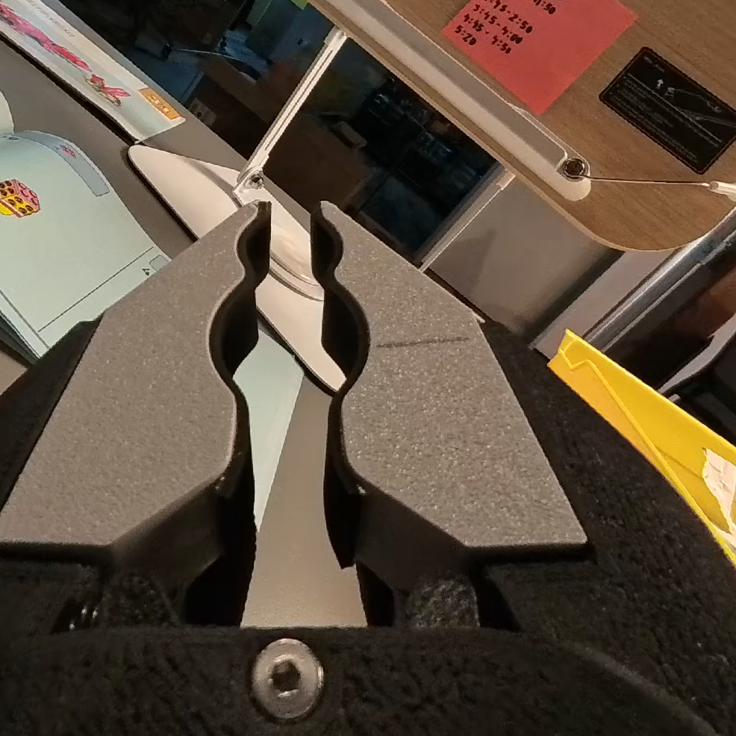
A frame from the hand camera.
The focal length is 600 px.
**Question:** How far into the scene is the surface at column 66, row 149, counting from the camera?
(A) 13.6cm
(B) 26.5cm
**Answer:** (B) 26.5cm

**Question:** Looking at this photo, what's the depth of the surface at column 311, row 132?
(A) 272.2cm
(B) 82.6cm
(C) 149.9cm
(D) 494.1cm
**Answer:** (A) 272.2cm

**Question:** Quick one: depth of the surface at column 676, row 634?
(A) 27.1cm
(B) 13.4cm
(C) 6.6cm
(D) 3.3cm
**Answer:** (C) 6.6cm

